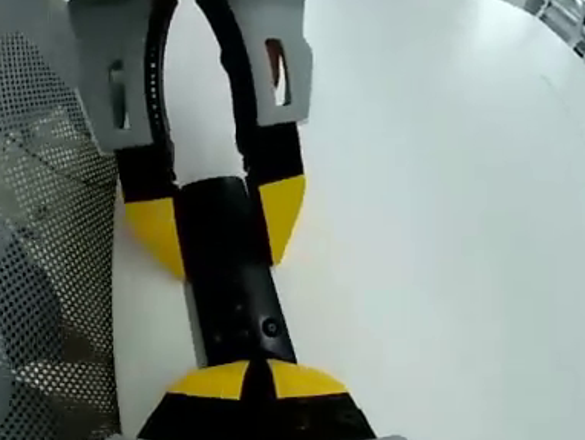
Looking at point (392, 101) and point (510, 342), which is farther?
point (392, 101)

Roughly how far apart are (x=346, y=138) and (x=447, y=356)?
0.157m

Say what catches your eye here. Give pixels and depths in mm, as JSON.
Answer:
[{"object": "remote control", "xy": [235, 285], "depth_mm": 144}]

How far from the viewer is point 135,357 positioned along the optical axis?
12.8cm

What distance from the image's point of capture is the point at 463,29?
0.397 meters

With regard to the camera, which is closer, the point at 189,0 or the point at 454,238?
the point at 454,238

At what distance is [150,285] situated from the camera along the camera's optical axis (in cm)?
14.8

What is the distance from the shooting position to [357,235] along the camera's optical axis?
18.4 centimetres

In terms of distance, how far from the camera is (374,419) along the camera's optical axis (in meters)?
0.132

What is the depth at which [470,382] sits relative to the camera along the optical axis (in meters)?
0.145

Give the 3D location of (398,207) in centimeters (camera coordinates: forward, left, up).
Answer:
(19.8, -6.8, 0.8)

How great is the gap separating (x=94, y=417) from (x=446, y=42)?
20.21 inches

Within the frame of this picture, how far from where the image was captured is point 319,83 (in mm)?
255

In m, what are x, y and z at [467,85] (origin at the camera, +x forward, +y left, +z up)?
(0.297, -0.197, 0.146)

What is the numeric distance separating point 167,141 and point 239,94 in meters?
0.037

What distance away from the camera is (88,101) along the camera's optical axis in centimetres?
10.0

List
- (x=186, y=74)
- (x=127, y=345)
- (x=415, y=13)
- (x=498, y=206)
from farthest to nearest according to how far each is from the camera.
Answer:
(x=415, y=13), (x=186, y=74), (x=498, y=206), (x=127, y=345)

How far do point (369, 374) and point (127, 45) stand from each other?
17.8 cm
